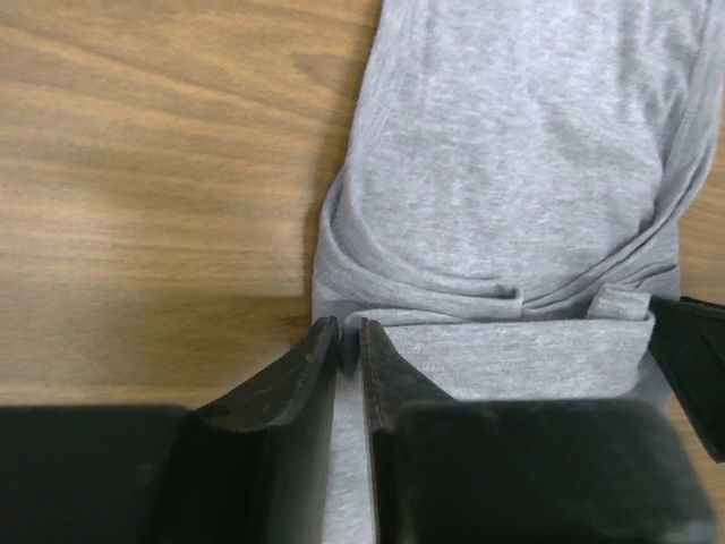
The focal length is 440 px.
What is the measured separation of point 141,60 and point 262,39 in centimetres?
3.9

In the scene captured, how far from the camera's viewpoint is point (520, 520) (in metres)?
0.03

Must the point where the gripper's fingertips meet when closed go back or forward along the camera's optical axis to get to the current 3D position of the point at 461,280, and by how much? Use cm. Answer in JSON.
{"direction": "forward", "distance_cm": 3.8}

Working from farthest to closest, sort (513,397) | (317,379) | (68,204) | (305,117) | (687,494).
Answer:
1. (513,397)
2. (305,117)
3. (68,204)
4. (317,379)
5. (687,494)

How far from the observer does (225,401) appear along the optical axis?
0.262 ft

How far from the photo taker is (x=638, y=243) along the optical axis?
225mm

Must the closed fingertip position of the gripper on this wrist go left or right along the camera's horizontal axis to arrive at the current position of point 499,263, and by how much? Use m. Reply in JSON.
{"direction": "right", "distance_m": 0.065}

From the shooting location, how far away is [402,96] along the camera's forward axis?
171 millimetres

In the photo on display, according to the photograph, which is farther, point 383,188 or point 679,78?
point 679,78

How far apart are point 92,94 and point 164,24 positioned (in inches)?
1.24

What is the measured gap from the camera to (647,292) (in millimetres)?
210

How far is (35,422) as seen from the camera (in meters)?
0.03

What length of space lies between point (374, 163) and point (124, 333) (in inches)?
4.20

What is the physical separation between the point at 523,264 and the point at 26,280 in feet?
0.62

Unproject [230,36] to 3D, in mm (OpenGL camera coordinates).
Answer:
(-45, 80, -145)

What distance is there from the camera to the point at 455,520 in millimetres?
29

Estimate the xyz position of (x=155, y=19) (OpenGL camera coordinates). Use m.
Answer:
(-0.065, 0.080, -0.136)

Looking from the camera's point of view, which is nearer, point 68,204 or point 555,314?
point 68,204

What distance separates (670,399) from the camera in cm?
24.1

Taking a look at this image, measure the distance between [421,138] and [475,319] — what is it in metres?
0.08

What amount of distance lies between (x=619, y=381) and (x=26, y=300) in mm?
239

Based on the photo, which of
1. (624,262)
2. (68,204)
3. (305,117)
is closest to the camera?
(68,204)

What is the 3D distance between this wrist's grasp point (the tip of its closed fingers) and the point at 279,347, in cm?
3.4

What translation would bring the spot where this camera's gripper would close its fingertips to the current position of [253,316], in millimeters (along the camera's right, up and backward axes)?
(-35, 2, -13)

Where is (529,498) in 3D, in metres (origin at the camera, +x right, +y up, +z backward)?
(0.011, -0.015, -0.030)

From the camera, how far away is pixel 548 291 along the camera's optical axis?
210mm

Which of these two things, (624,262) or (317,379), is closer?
(317,379)
